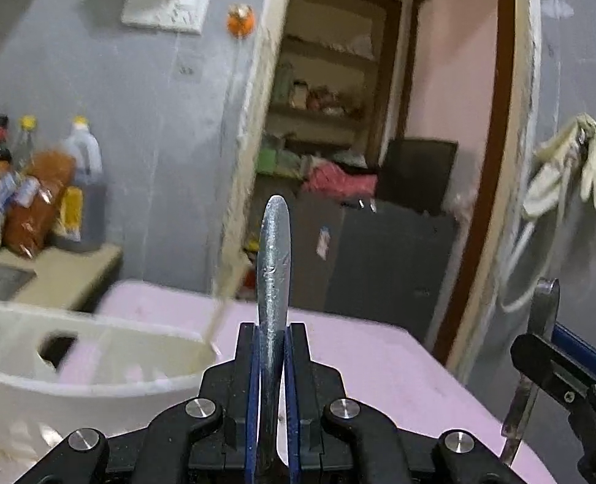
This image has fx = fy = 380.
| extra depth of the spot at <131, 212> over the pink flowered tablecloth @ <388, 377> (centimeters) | 27.5 |
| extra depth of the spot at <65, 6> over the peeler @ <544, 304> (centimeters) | 42.7 |
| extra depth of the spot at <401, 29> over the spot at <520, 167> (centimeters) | 100.3 |
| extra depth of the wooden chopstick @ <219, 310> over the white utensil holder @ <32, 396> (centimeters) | 39.4 |
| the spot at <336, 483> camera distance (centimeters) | 6.9 |
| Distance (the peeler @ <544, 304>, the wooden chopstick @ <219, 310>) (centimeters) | 44.5 |
